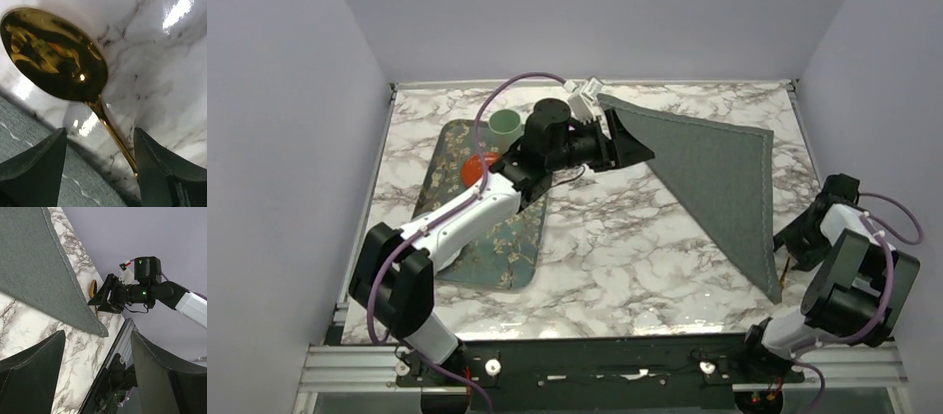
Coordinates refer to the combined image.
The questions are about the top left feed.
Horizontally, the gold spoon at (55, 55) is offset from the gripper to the left.
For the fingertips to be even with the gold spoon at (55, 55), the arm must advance 15 mm.
